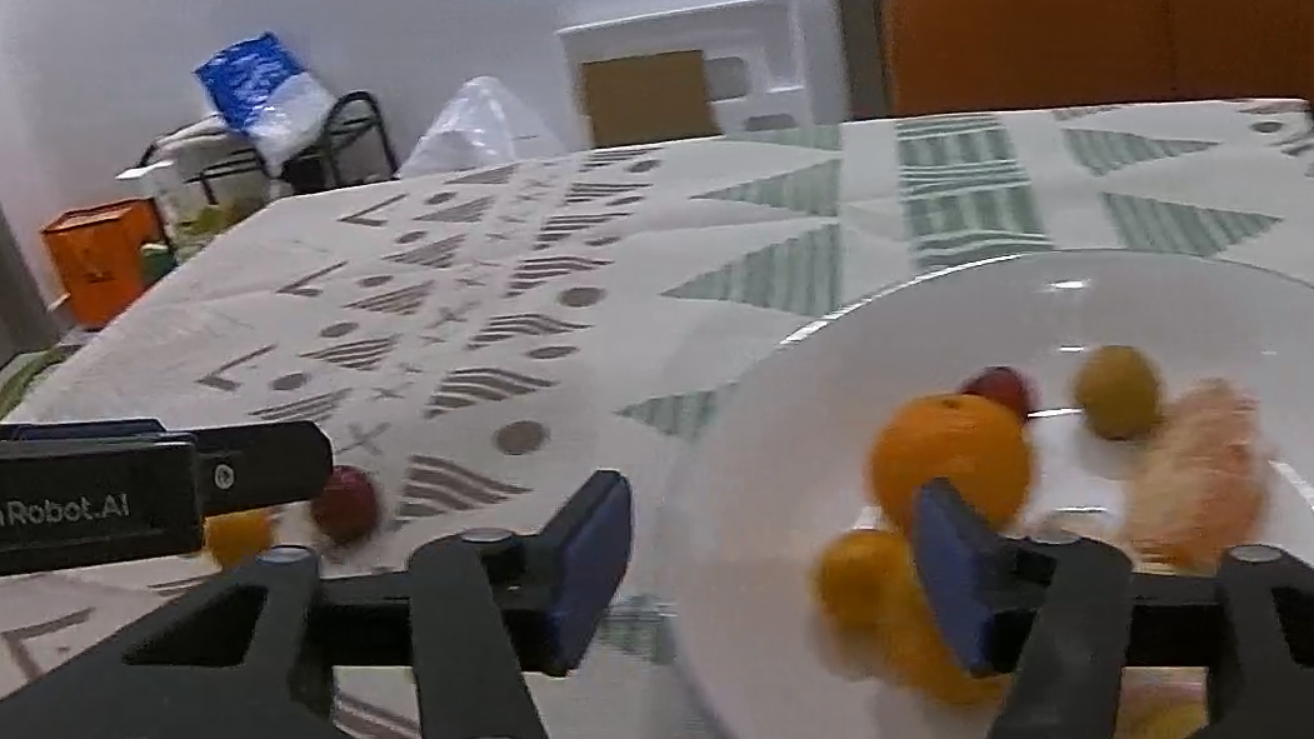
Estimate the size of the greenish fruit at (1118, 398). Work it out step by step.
True span ≈ 2.8 cm
Opposite edges: (1118, 345), (1118, 442)
Span in the image = 442 − 345 = 97 px
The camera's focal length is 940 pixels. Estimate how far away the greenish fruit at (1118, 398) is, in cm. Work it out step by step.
Distance = focal length × true span ÷ span in the image = 940 × 2.8 ÷ 97 = 27.1 cm
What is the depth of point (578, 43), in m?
1.76
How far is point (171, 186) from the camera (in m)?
1.88
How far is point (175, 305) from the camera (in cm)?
48.2
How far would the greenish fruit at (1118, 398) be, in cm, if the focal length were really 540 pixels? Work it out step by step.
Distance = focal length × true span ÷ span in the image = 540 × 2.8 ÷ 97 = 15.6 cm
